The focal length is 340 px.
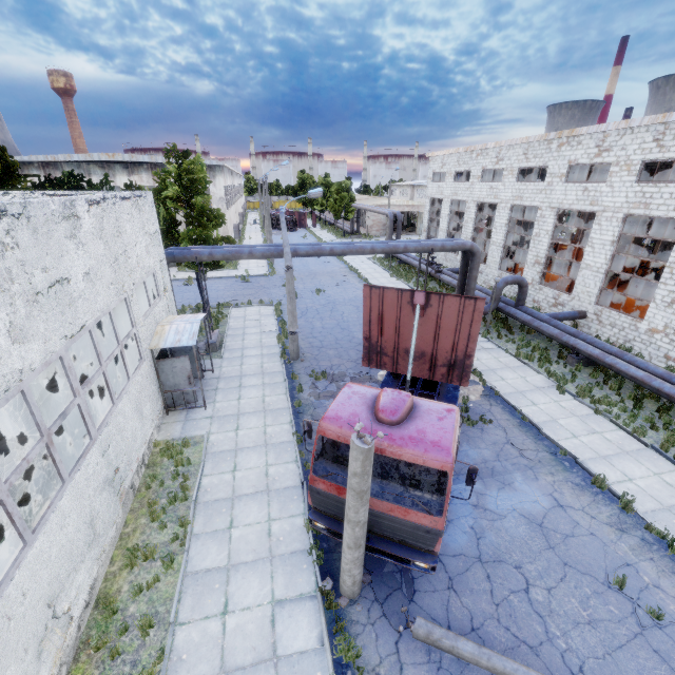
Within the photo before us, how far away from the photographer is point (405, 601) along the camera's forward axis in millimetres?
7391

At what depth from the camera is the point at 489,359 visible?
17.7 metres

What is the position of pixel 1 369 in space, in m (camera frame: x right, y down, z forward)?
(-5.37, 0.51, 5.39)

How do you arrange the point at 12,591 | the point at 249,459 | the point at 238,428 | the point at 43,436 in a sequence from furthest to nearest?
the point at 238,428
the point at 249,459
the point at 43,436
the point at 12,591

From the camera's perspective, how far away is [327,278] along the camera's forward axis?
32188 mm

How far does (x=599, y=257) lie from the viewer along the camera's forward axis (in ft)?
64.4

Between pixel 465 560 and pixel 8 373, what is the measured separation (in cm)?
1015

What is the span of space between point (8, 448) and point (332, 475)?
11.8 meters

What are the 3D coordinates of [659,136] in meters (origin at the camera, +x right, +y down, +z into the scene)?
(15.50, -9.66, 16.23)

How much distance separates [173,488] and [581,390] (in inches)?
631

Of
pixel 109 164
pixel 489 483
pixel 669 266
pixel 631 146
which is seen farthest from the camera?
pixel 109 164

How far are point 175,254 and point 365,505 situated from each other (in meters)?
14.6

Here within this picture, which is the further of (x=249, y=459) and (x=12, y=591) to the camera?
(x=249, y=459)

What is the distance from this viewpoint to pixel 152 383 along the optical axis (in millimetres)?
12156

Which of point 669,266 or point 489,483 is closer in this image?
point 489,483

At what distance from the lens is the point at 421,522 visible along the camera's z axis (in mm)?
6574

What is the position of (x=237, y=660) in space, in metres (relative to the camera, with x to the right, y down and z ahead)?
(-1.91, 6.19, 6.46)

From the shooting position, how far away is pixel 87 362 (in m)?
16.2

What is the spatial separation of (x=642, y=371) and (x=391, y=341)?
39.4 ft

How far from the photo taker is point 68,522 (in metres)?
6.71

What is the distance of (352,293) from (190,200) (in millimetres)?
13481

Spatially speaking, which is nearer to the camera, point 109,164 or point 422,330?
point 422,330

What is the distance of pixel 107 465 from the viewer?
843 cm
